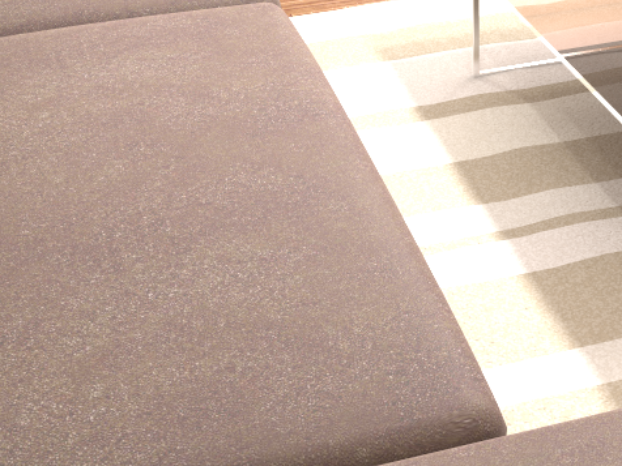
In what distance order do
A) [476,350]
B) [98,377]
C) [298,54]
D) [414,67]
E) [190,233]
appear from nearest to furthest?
[98,377] < [190,233] < [298,54] < [476,350] < [414,67]

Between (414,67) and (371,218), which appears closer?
(371,218)

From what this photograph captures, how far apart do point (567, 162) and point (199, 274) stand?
139 centimetres

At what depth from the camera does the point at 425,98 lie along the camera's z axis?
2.63m

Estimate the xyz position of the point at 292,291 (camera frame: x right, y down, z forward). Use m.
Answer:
(-0.02, 0.06, 1.10)

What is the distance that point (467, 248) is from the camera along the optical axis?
83.1 inches

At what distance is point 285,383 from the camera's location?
3.28 feet

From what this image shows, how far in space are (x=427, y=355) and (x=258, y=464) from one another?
0.61ft

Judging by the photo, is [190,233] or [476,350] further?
[476,350]

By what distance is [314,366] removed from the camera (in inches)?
40.0

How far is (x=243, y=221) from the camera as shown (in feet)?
3.93

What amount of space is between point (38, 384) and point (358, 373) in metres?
0.27

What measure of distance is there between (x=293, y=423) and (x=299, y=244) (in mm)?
249

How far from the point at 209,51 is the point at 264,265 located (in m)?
0.53

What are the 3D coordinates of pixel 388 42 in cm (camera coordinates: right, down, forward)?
(20, -48, 290)

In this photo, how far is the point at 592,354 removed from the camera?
183 cm

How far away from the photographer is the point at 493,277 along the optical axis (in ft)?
6.68

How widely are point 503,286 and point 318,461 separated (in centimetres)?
113

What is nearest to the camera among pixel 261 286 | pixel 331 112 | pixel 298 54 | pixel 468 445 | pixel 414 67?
pixel 468 445

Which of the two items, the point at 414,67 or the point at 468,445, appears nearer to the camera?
the point at 468,445

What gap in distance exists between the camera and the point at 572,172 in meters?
2.31

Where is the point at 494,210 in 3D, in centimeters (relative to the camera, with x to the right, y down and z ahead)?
(35, -4, 222)

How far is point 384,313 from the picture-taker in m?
1.07
